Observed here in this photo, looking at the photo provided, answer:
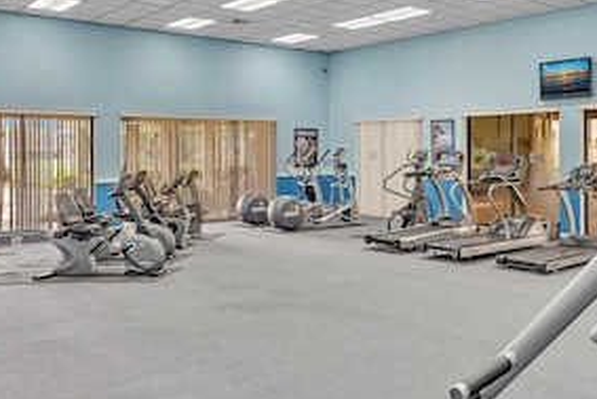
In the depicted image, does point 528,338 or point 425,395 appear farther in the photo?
point 425,395

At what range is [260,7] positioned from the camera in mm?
10439

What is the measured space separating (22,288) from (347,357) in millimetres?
4224

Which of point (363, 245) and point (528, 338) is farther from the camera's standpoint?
point (363, 245)

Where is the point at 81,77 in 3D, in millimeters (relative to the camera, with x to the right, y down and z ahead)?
(-3431, -2033, 12081)

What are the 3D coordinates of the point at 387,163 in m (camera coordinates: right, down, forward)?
(1.78, -0.71, 13.39)

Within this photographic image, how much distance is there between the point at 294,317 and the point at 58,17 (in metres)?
8.14

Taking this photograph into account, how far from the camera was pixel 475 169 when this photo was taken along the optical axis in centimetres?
1155

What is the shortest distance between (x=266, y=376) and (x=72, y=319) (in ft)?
7.74

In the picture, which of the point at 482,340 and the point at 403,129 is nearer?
the point at 482,340

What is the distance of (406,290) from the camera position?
655cm

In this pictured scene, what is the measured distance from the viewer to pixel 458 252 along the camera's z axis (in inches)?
320

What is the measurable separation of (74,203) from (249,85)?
6.05 metres

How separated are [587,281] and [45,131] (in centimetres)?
1184

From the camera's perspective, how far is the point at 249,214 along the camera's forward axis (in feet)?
40.9

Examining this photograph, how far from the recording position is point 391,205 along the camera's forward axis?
13.4 meters

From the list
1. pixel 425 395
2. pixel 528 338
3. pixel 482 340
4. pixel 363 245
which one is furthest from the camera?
pixel 363 245

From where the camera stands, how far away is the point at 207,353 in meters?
4.81

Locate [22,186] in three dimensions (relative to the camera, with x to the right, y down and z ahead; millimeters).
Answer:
(-4214, -233, 11945)

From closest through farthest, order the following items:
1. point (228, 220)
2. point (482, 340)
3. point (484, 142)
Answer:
1. point (482, 340)
2. point (484, 142)
3. point (228, 220)

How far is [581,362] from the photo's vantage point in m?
4.07

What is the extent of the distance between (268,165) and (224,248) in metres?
4.36

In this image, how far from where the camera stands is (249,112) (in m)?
13.7
